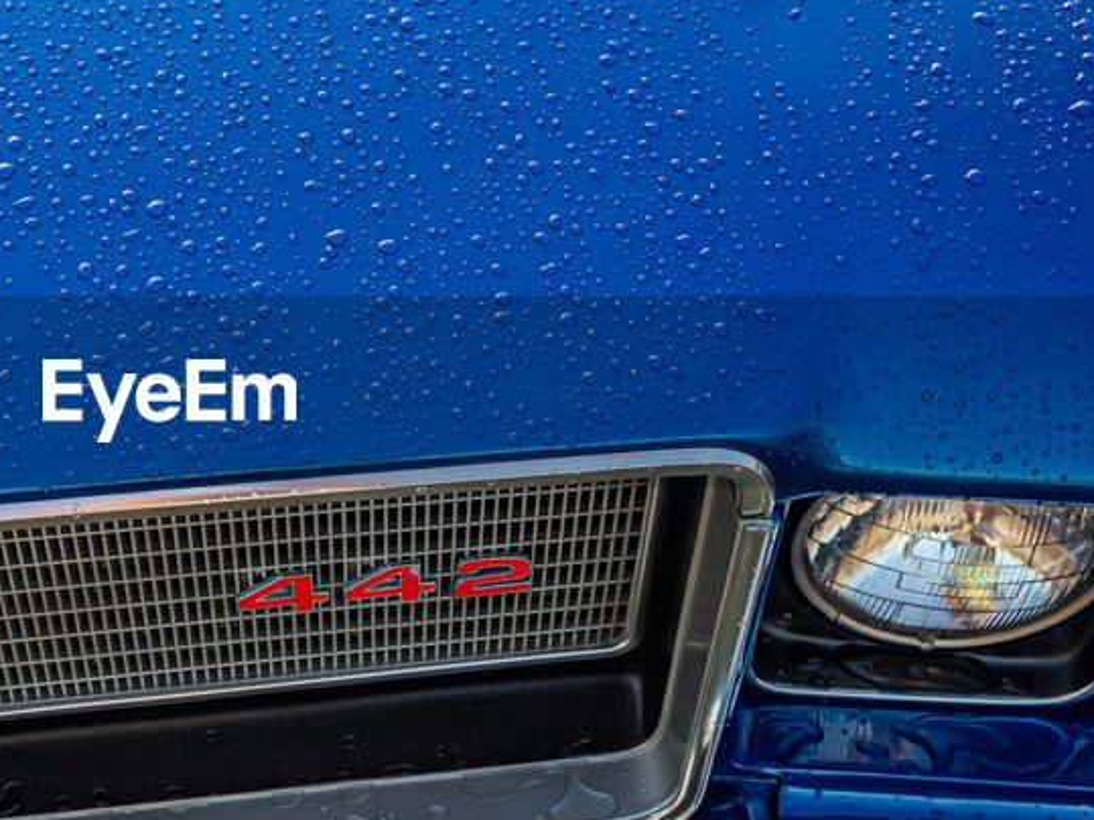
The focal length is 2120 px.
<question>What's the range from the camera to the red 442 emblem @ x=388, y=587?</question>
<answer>Its depth is about 0.973 meters.</answer>
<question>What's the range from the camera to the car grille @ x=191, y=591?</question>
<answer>Its depth is about 0.977 meters.</answer>
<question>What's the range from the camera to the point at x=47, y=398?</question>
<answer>Its depth is about 0.850 meters.</answer>
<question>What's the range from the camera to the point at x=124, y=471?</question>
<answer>Its depth is about 0.852 meters.</answer>
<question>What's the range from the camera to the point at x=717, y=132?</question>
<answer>Its depth is about 0.901 meters.</answer>
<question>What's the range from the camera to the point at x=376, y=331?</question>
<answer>Its depth is about 0.863 meters.</answer>
